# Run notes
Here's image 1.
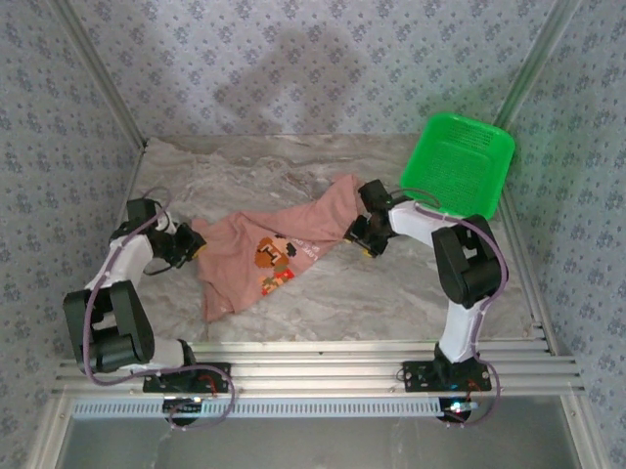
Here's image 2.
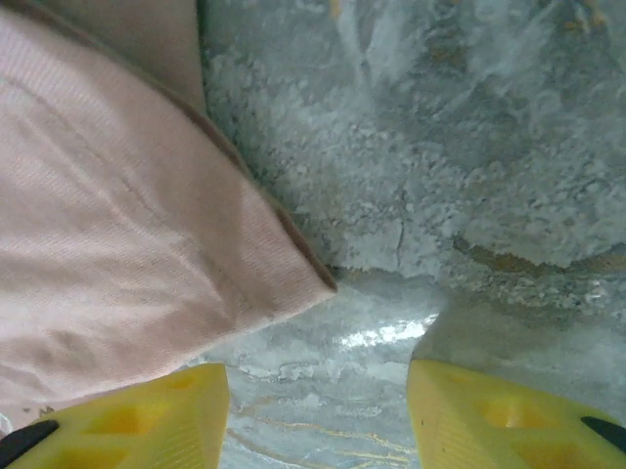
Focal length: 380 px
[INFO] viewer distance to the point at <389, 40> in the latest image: 65 mm.
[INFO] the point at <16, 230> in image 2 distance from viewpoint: 84 mm.
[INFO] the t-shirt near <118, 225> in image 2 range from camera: 81 mm.
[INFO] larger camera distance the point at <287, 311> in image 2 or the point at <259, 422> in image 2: The point at <259, 422> in image 2.
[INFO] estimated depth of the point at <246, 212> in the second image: 82 mm.
